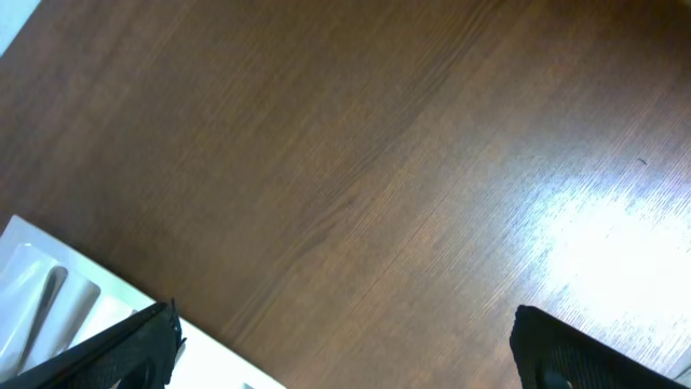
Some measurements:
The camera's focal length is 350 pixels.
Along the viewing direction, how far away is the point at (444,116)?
376 mm.
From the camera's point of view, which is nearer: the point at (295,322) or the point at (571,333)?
The point at (571,333).
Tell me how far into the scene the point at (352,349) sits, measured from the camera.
383 mm.
